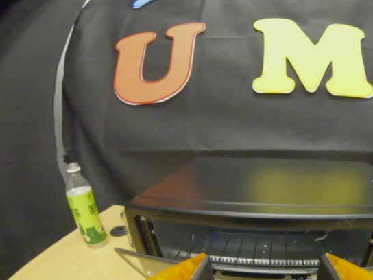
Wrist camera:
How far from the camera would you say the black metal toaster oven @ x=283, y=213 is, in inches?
6.0 in or so.
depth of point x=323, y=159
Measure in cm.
Depth: 47.6 cm.
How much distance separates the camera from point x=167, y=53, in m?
That's 0.659 m.
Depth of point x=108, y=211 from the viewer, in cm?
I'd estimate 62.8 cm.
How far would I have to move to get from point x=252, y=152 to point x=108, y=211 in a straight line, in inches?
About 18.3 in.
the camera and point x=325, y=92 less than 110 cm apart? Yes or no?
Yes.
